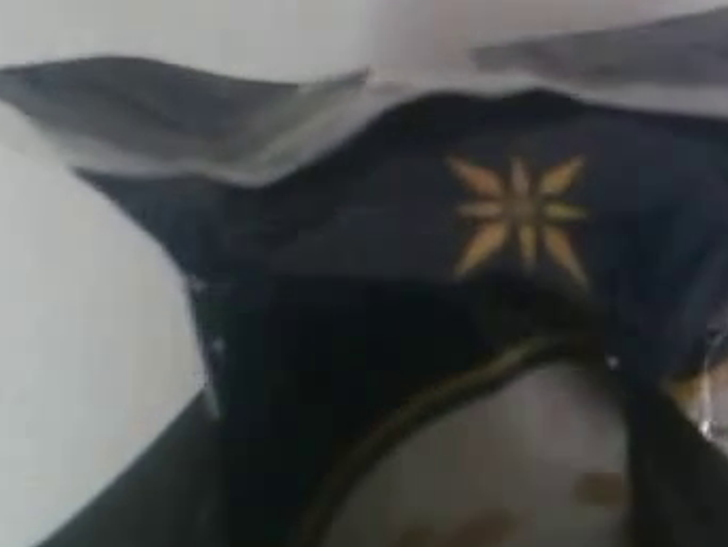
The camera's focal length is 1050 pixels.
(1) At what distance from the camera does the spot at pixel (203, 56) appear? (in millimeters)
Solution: 137 millimeters
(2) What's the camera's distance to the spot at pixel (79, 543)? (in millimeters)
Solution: 82 millimeters
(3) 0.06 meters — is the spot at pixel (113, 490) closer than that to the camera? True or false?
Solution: false
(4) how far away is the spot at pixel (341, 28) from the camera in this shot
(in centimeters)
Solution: 13.3 centimeters
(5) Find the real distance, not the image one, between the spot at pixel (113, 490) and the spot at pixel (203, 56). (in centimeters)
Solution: 6.5 centimeters
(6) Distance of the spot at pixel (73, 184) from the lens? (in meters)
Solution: 0.146 meters
